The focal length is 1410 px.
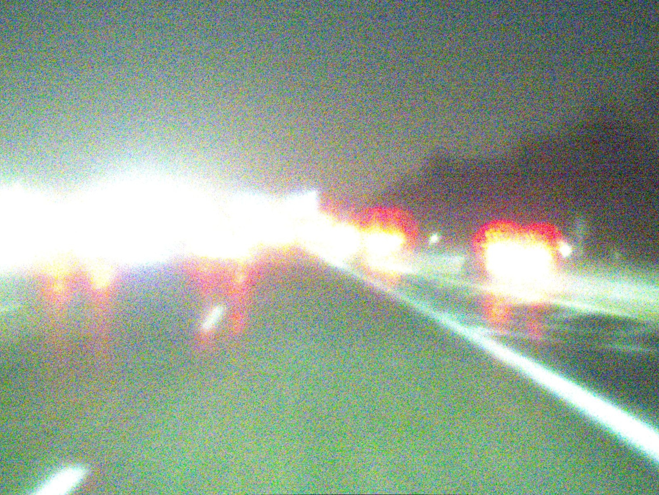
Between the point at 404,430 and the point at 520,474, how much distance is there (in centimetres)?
177

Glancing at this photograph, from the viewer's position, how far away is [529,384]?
13.8 m

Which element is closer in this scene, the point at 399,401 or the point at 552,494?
the point at 552,494

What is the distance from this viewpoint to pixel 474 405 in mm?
12109

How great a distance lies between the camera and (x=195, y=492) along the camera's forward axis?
8163 mm

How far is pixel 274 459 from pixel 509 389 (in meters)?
4.90

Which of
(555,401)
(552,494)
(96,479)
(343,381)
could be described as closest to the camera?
(552,494)

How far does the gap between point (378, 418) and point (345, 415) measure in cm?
29

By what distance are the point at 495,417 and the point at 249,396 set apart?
94.9 inches

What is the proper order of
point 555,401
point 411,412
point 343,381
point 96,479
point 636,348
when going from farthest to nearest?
point 636,348 > point 343,381 > point 555,401 > point 411,412 > point 96,479

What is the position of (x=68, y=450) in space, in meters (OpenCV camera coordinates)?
(-1.76, 1.36, 9.57)

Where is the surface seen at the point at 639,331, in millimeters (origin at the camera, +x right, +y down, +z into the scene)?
(4752, 1281, 21589)

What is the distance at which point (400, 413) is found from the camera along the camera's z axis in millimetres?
11547

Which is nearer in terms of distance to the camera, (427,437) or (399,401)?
(427,437)

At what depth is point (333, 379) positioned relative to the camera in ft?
45.4

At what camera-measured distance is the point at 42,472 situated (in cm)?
873

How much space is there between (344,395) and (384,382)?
1109 mm

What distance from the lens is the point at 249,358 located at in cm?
1629

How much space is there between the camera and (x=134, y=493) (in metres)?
8.01

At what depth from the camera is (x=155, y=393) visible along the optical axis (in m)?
12.7

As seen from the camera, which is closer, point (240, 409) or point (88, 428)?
point (88, 428)

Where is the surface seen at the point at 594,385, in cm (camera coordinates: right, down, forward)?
(248, 128, 1318)

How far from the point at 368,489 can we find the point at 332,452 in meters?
1.34
